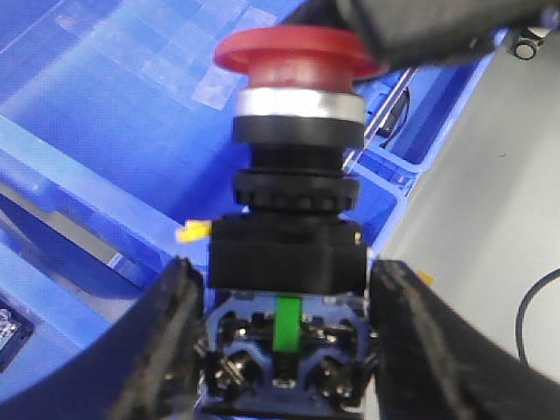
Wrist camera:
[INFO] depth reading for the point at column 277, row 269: 112 mm.
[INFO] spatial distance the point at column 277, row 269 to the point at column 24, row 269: 182 mm.
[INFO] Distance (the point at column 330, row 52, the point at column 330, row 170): 24 mm.
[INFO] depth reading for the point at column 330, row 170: 114 mm.
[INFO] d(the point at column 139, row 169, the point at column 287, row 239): 369 mm.
